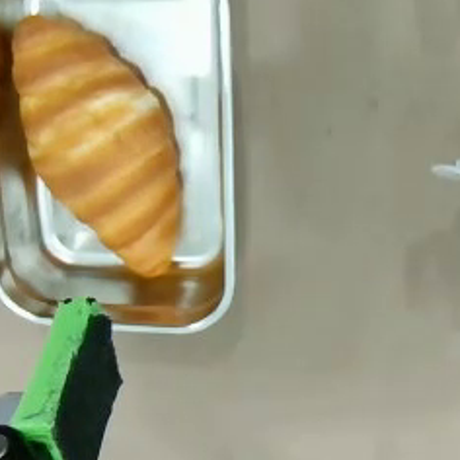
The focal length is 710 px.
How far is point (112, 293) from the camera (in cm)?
37.7
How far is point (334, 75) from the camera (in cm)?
36.0
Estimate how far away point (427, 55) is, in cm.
35.6
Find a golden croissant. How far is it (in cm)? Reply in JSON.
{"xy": [98, 129], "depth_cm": 32.7}
